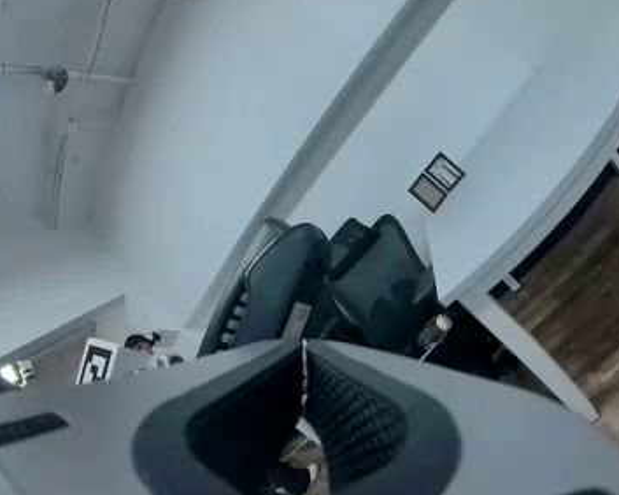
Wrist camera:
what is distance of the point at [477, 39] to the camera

96.8 cm.

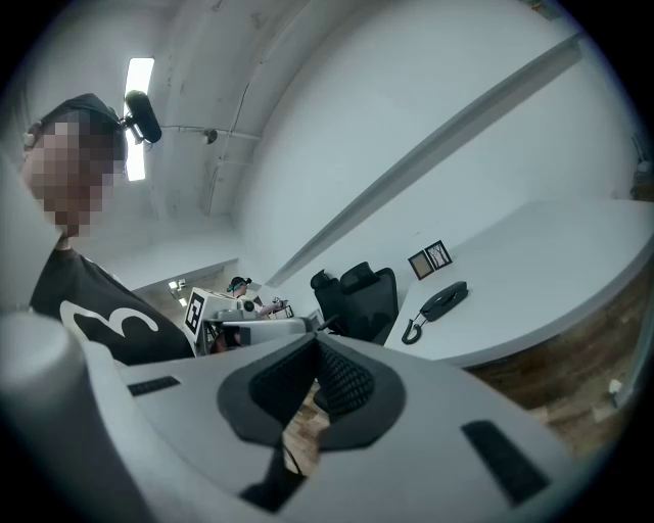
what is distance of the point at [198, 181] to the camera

176.9 cm.

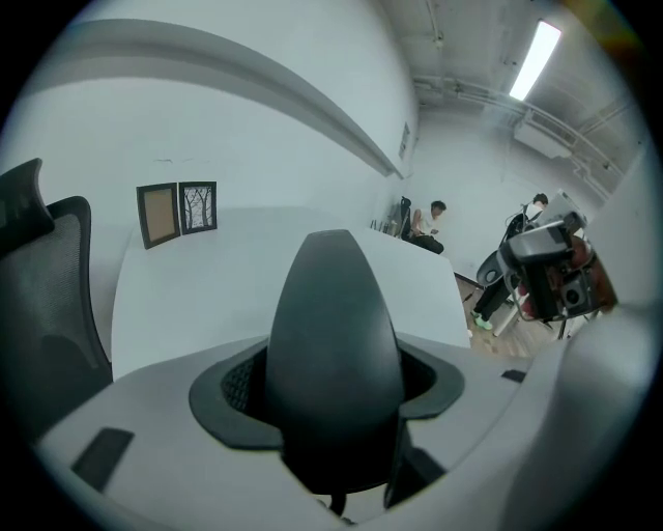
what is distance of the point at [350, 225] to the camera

80.7 cm.

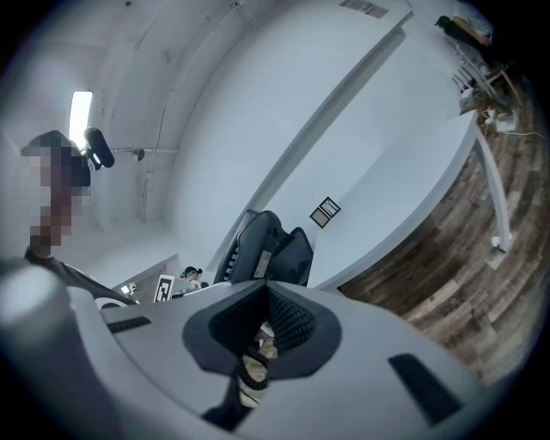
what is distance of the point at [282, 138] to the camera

112.8 cm.

